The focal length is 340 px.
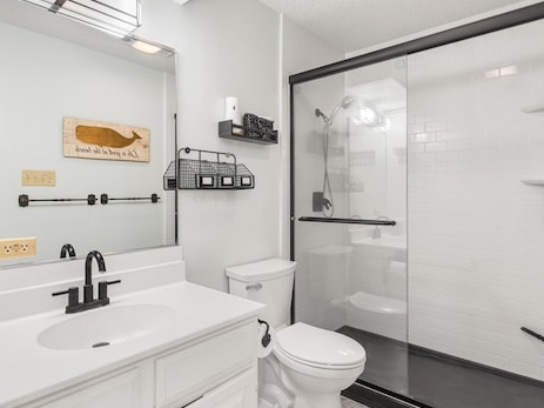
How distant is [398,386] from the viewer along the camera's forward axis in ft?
6.78

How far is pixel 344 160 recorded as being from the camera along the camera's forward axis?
228 centimetres

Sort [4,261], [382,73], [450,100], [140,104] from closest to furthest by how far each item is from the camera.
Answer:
[4,261], [140,104], [382,73], [450,100]

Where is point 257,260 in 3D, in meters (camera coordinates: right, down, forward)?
(-0.09, 0.36, 2.18)

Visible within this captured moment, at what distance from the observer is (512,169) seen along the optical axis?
7.28 feet

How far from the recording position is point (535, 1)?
6.86ft

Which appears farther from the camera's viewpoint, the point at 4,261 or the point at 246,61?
the point at 246,61

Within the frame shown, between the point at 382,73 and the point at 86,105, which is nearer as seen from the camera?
the point at 86,105

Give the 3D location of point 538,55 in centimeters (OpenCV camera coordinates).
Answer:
(169, -94, 207)

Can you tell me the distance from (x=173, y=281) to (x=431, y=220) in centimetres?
194

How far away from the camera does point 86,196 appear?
1416mm

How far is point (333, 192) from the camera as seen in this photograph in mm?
2332

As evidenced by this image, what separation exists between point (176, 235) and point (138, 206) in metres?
0.25

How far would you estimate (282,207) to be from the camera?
2355mm

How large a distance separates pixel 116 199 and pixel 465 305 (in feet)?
7.90

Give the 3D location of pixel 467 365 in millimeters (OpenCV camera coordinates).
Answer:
(1379, 1132, 2423)

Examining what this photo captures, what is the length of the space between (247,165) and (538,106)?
5.41ft

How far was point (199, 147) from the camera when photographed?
1.81 metres

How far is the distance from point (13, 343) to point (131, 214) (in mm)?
651

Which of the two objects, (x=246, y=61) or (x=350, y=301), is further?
(x=350, y=301)

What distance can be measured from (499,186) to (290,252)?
1.51 metres

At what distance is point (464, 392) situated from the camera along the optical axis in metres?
2.12

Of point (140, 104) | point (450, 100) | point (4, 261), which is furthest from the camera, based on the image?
point (450, 100)
